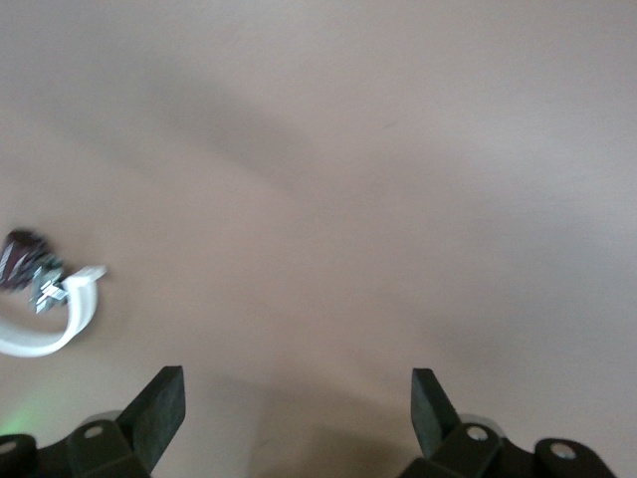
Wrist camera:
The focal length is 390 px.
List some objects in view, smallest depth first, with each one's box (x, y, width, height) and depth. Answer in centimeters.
1. dark brown wrapped candy: [0, 229, 49, 62]; 36.1 cm
2. white curved plastic object: [0, 266, 106, 92]; 37.4 cm

